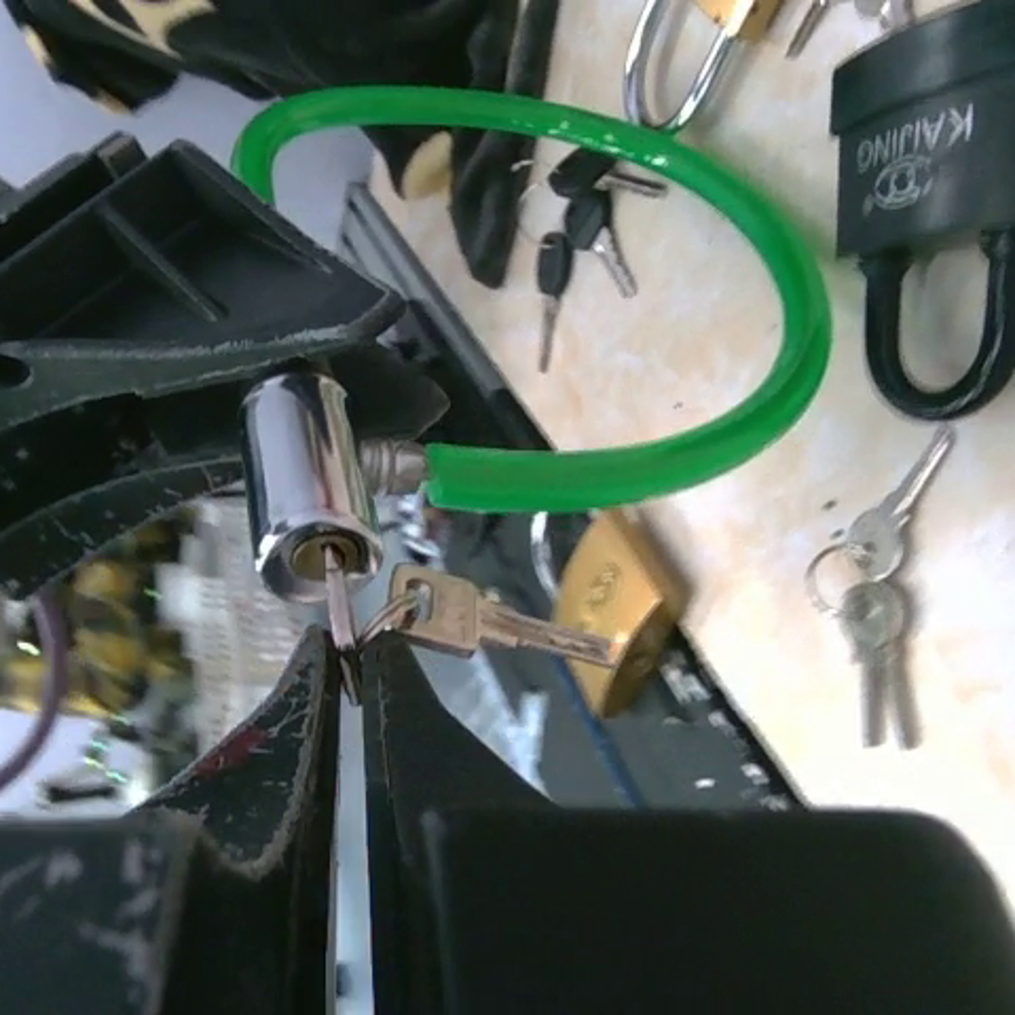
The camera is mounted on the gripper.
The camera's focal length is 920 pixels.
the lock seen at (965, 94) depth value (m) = 0.189
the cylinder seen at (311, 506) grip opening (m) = 0.020
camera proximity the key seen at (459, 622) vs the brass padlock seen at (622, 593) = key
